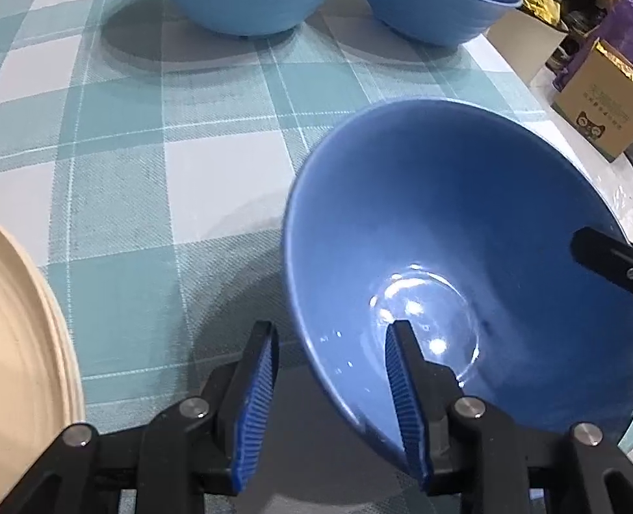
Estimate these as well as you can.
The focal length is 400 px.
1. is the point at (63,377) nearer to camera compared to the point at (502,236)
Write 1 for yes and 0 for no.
1
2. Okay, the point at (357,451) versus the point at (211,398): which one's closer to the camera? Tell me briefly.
The point at (211,398) is closest.
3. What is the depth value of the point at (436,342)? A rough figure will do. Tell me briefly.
It's roughly 19 cm from the lens.
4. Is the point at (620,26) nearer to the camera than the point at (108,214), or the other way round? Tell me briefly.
That's the point at (108,214).
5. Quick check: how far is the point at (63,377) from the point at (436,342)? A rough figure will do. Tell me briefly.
It comes to 17 cm.
